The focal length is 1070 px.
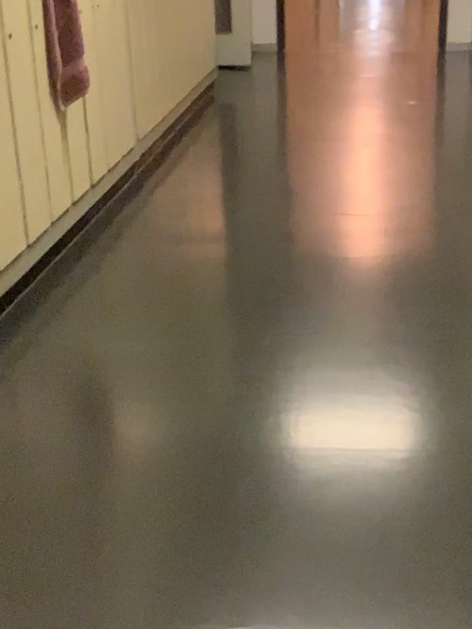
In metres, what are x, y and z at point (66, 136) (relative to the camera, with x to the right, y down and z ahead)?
(-0.73, -0.77, 4.69)

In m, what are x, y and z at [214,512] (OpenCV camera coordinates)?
(-0.05, 0.49, 2.65)

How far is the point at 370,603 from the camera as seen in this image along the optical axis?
2272 millimetres

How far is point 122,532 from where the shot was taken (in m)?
2.58

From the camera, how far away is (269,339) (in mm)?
3701

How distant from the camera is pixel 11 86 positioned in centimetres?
395

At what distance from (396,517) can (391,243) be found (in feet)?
7.37

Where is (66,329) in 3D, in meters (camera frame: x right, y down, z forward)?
(-0.60, 0.05, 3.85)

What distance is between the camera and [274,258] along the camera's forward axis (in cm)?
454

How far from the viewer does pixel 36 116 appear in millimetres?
4258

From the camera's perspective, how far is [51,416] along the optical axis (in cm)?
320

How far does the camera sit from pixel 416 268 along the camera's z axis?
14.2ft

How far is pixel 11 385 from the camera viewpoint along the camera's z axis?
3409 mm
